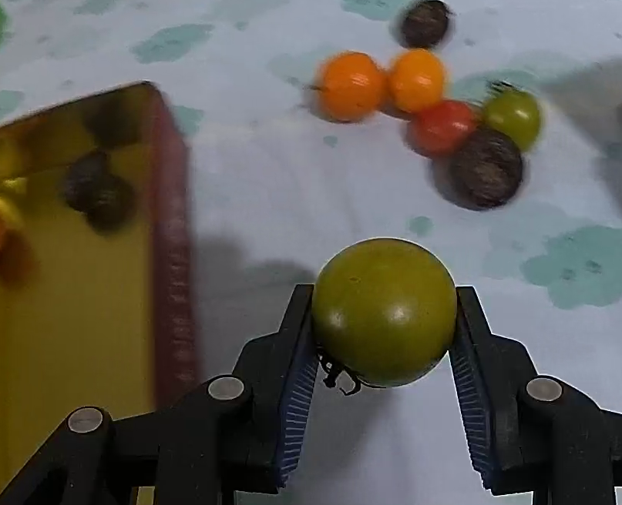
Question: So how far away from us is the spot at pixel column 131, row 25 in this picture?
Answer: 14.0 inches.

Question: Which one is more distant from the lens: the spot at pixel column 217, row 324 or the spot at pixel column 386, row 416?
Answer: The spot at pixel column 217, row 324.

Question: What's the camera-distance offset of the spot at pixel column 43, row 92 beyond the spot at pixel column 427, row 182?
Answer: 3.6 inches.

Question: Depth of the spot at pixel column 475, row 125 from the viewer?
Answer: 8.8 inches.

Question: 5 inches: is the spot at pixel column 475, row 150 farther than that from the camera?
Answer: Yes.

